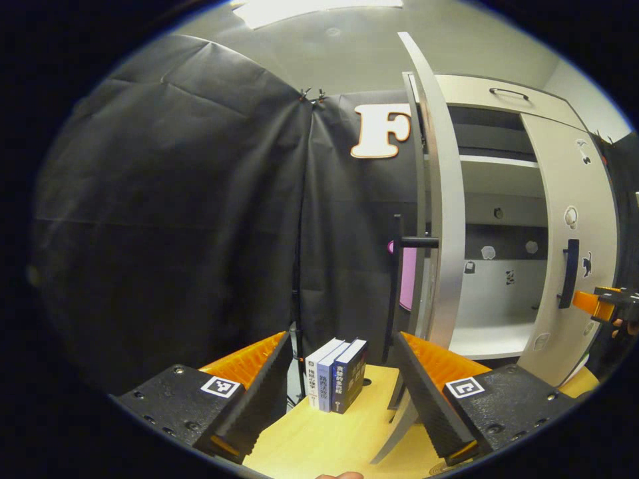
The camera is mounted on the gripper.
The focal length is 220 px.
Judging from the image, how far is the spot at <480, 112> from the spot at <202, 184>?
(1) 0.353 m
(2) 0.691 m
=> 2
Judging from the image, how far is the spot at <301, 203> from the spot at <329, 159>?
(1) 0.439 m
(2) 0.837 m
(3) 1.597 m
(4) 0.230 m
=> 4
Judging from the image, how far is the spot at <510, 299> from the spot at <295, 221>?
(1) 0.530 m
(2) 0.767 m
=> 2
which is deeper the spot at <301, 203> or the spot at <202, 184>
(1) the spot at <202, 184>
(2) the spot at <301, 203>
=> 2
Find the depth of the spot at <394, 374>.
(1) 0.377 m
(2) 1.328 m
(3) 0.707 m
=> 3
